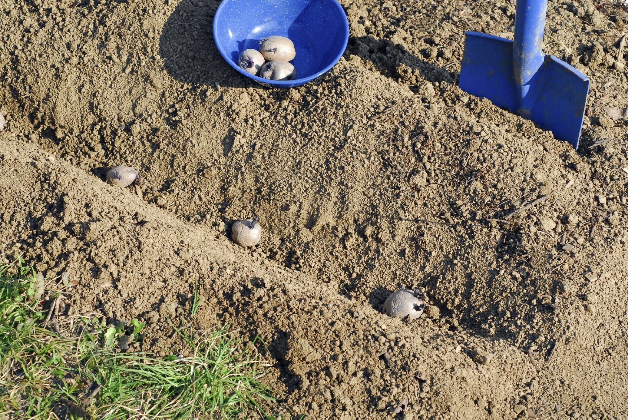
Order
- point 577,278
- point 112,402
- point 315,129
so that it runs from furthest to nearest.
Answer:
point 315,129
point 577,278
point 112,402

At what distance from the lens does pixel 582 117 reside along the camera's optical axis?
361 cm

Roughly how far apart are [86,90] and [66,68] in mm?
232

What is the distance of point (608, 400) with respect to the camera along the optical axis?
2.85m

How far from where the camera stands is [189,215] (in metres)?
3.69

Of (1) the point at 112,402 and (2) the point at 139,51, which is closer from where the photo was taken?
(1) the point at 112,402

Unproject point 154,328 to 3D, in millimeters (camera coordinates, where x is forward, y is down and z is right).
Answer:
(2936, 633, -851)

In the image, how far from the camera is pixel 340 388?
9.02ft

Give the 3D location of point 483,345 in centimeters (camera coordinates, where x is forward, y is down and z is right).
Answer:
(301, 74, 92)

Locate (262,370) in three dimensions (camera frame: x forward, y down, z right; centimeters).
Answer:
(288, 83, -27)

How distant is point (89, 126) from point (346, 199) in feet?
6.44

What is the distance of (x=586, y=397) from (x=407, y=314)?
100 cm

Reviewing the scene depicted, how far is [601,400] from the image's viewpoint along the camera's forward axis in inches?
112

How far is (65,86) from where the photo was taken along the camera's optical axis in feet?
13.2

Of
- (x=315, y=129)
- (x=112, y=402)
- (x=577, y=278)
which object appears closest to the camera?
(x=112, y=402)

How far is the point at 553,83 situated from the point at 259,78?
6.48 ft

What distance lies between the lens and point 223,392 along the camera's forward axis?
9.09ft

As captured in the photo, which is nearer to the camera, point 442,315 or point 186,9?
point 442,315

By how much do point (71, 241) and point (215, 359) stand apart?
1.07 metres

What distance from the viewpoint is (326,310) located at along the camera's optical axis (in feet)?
9.79

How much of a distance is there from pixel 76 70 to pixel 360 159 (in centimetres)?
219

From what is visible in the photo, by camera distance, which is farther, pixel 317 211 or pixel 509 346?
pixel 317 211

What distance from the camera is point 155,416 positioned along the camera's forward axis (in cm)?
267
